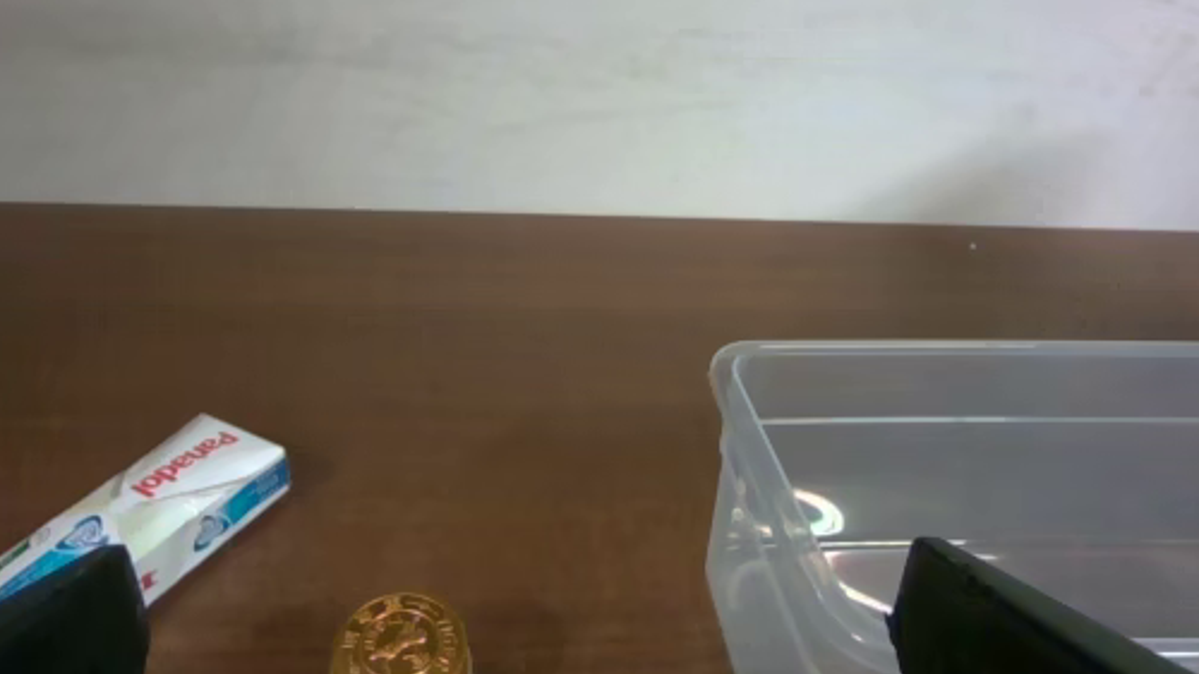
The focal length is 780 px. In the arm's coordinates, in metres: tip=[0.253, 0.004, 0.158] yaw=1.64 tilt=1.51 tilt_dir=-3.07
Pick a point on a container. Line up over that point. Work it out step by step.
Container: at (1087, 459)
Where the gripper would land: below the image
Gap right in the image ≈ 0.232 m
Gap up in the image ≈ 0.178 m
Image right, in the arm's axes = (cos(yaw), sin(yaw)) = (cos(1.64), sin(1.64)) = (-0.069, 0.998)
Image up, in the arm's axes = (-sin(yaw), cos(yaw)) = (-0.998, -0.069)
Move = gap right × image right + gap up × image up = 0.232 × (-0.069, 0.998) + 0.178 × (-0.998, -0.069) = (-0.194, 0.219) m
New position = tip + move = (0.253, 0.004) + (-0.194, 0.219) = (0.059, 0.223) m
Distance to move = √((-0.194)² + 0.219²) = 0.293 m
Lined up to begin with (within 0.02 m)? 0.293 ≥ 0.02, so no
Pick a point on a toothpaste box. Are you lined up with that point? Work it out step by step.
Toothpaste box: at (202, 485)
Where the gripper would land: below the image
Gap right in the image ≈ -0.125 m
Gap up in the image ≈ 0.168 m
Image right, in the arm's axes = (cos(yaw), sin(yaw)) = (cos(1.64), sin(1.64)) = (-0.069, 0.998)
Image up, in the arm's axes = (-sin(yaw), cos(yaw)) = (-0.998, -0.069)
Move = gap right × image right + gap up × image up = -0.125 × (-0.069, 0.998) + 0.168 × (-0.998, -0.069) = (-0.159, -0.136) m
New position = tip + move = (0.253, 0.004) + (-0.159, -0.136) = (0.094, -0.132) m
Distance to move = √((-0.159)² + (-0.136)²) = 0.209 m
Lined up (within 0.02 m)? 0.209 ≥ 0.02, so no
